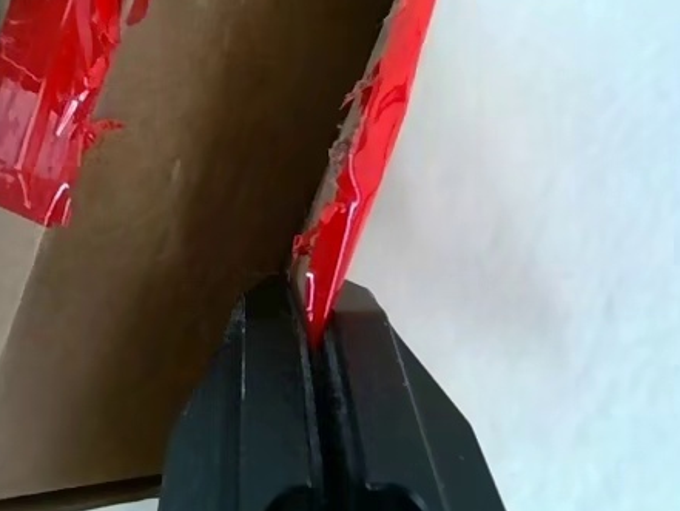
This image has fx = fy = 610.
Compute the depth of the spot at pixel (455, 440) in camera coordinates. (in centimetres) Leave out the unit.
6.5

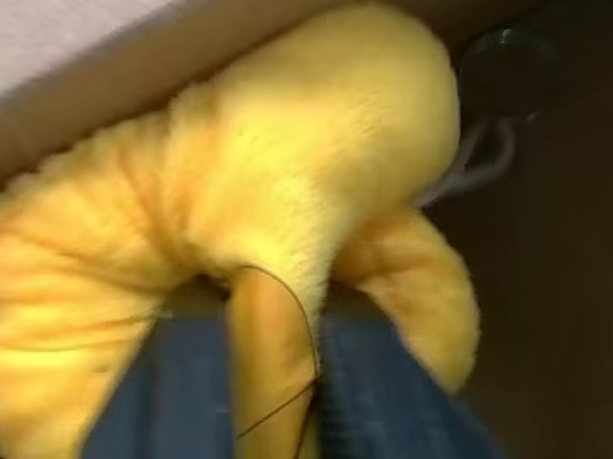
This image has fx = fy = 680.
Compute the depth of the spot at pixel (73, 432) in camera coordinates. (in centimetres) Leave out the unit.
8.8

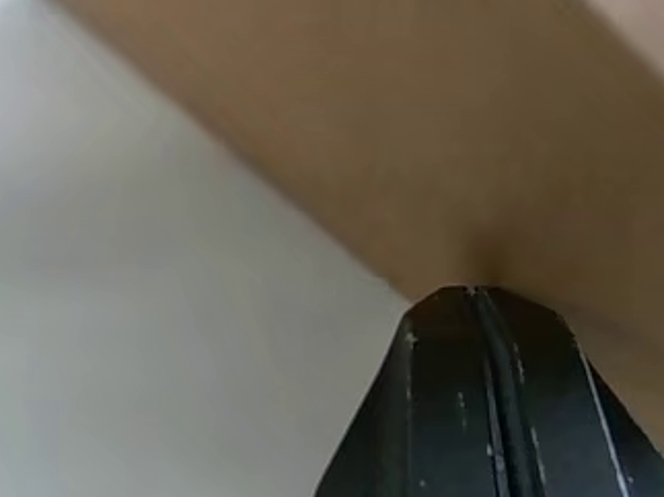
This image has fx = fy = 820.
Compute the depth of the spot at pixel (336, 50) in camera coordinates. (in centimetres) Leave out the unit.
7.4

